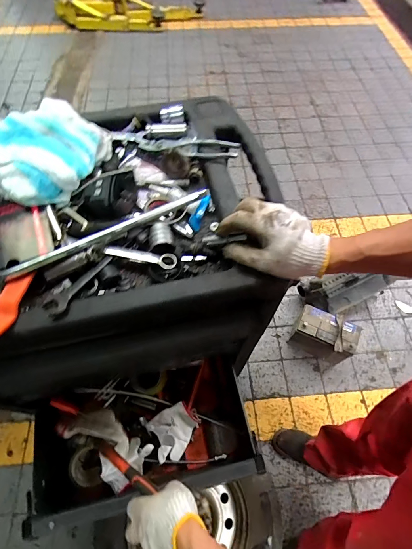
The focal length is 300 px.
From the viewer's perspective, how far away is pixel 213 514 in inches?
38.98

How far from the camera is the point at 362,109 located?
2.229m

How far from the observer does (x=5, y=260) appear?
1.484 ft

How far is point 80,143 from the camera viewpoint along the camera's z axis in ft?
1.699

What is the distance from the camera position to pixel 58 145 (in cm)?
51.1

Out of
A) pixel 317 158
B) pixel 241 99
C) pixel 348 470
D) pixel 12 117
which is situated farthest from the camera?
pixel 241 99

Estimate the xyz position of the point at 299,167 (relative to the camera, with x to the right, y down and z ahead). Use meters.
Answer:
(0.598, -0.684, 1.927)

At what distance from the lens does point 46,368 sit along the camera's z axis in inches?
17.66

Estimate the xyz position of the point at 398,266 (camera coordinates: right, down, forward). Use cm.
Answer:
(25.7, -1.0, 40.3)

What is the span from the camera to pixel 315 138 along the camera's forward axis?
2114mm

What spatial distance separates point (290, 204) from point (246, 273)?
1436mm

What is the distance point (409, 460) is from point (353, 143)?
2035mm

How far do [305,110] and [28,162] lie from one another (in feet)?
7.535

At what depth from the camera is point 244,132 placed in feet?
1.976

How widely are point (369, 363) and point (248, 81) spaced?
7.281 feet

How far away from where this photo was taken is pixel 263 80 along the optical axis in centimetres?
240.9

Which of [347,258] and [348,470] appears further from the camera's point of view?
[348,470]

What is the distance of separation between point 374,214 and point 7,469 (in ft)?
7.116

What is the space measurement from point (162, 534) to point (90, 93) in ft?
8.522

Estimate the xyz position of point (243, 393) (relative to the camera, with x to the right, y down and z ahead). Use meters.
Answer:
(0.161, 0.508, 1.289)

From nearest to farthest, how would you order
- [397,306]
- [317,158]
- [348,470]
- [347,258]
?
[347,258] → [348,470] → [397,306] → [317,158]

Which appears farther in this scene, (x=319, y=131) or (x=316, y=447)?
(x=319, y=131)

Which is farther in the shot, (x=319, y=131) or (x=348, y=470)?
(x=319, y=131)
